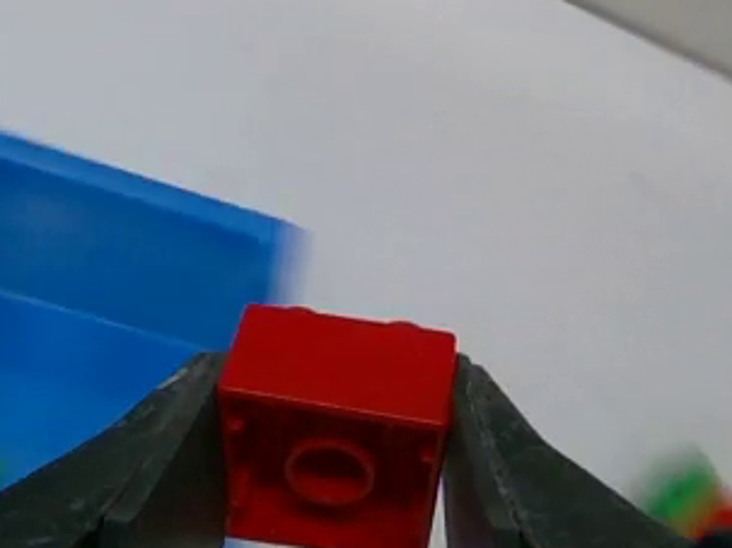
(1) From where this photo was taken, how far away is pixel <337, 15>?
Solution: 60.5 cm.
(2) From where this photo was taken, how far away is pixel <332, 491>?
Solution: 13.4 cm.
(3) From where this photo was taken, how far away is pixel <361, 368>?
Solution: 13.0 cm.
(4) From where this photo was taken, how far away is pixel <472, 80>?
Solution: 62.5 cm.
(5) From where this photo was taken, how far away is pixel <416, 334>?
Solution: 13.6 cm.
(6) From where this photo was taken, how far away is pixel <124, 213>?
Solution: 37.4 cm.
